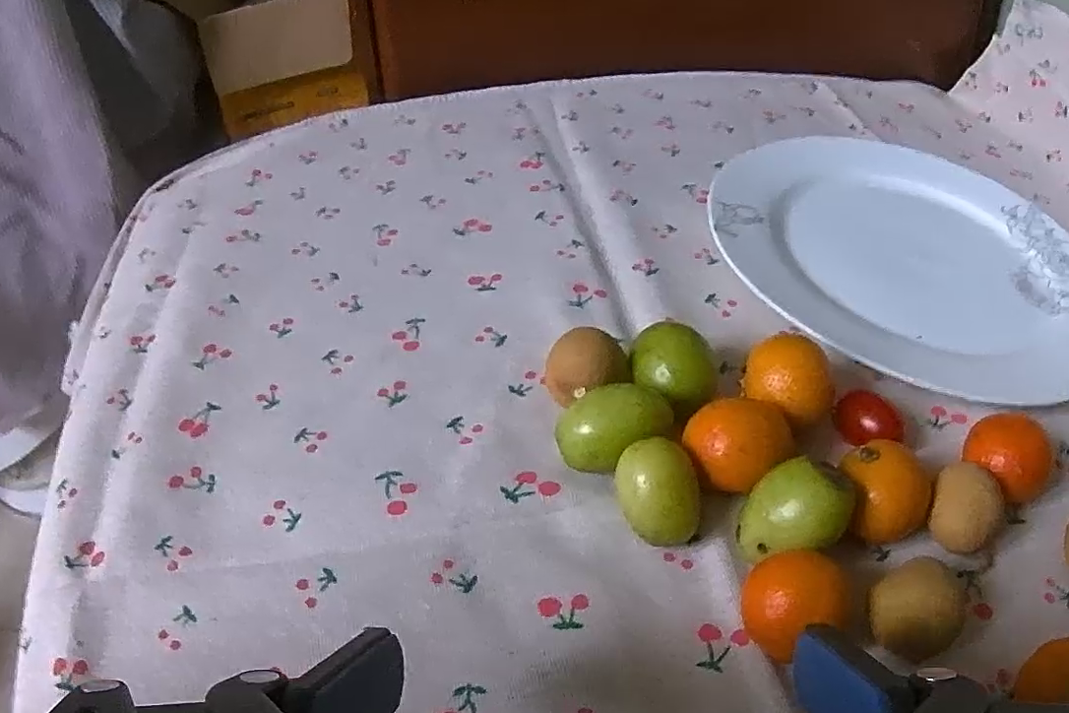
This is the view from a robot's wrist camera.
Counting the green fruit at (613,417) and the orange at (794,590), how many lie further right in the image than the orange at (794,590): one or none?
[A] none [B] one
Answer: A
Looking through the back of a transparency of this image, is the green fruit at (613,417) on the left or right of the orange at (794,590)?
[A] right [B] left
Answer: A
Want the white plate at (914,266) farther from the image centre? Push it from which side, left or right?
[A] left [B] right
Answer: A
